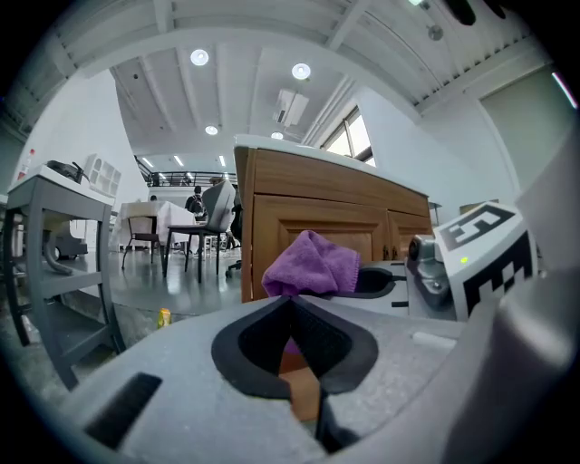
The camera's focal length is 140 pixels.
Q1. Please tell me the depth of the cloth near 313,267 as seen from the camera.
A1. 13 centimetres

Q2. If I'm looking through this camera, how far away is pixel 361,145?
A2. 338 centimetres

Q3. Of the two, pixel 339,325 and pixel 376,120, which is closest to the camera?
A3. pixel 339,325

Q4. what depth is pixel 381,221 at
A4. 25 centimetres

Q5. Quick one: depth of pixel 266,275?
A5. 13 centimetres

